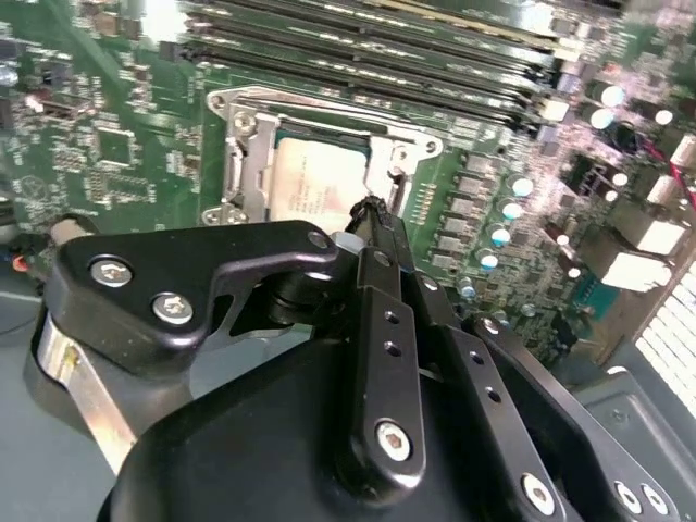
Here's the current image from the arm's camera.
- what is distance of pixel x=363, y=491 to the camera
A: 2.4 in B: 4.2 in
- A
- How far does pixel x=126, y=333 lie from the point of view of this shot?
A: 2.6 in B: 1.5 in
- A
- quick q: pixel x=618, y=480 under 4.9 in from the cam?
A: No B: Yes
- B
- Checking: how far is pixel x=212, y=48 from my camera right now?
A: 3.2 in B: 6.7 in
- B
